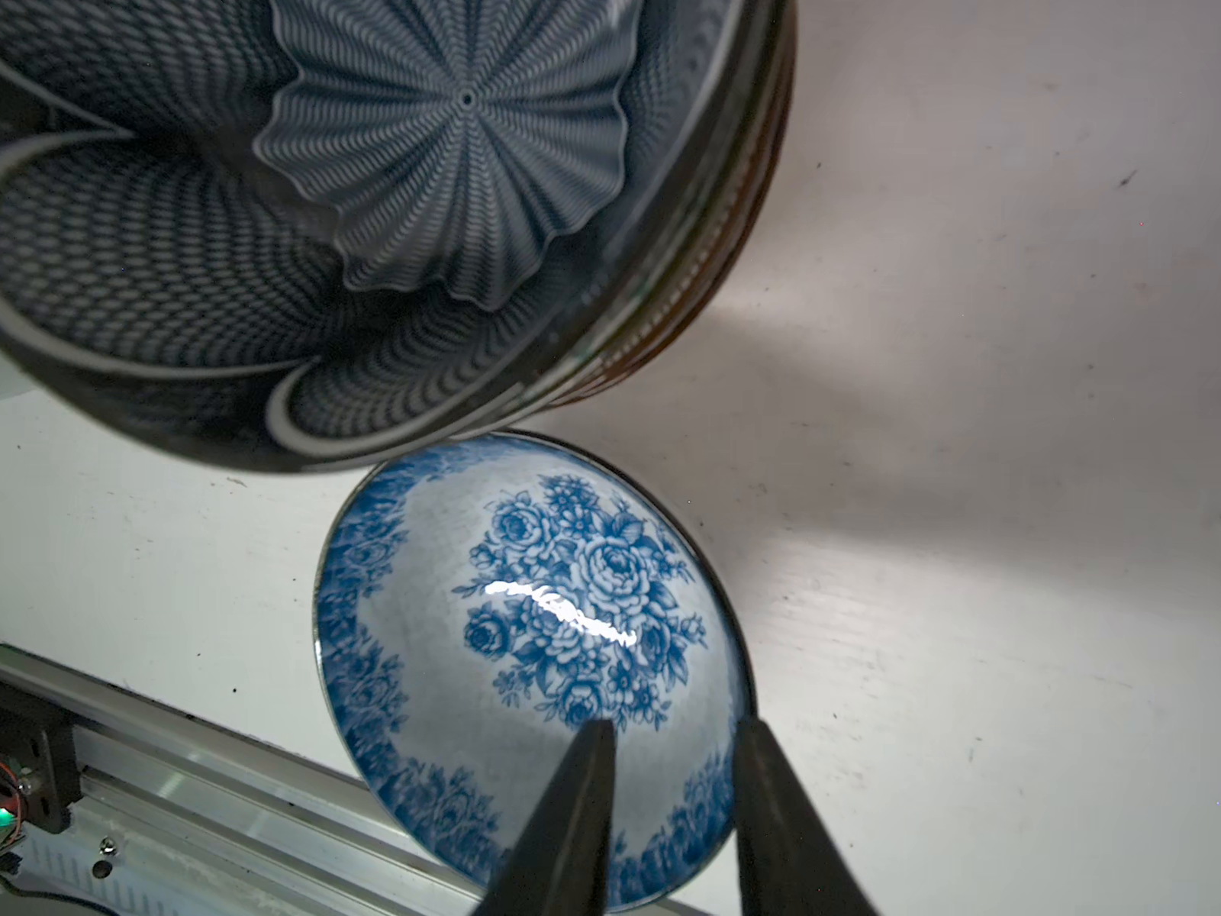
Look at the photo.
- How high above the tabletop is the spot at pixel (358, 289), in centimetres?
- about 7.2 cm
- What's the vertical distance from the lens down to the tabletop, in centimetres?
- about 15.2 cm
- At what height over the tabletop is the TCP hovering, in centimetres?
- about 7.2 cm
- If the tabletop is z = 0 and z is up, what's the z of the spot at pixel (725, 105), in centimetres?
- about 10.1 cm
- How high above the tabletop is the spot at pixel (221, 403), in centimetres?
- about 10.1 cm
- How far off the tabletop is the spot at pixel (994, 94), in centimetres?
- about 0.0 cm
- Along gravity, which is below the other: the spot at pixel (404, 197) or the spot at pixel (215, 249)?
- the spot at pixel (404, 197)
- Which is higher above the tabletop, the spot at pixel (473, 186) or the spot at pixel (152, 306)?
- the spot at pixel (152, 306)
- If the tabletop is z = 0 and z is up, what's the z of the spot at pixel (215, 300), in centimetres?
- about 8.9 cm
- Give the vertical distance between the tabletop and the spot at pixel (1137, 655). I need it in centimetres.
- about 0.0 cm
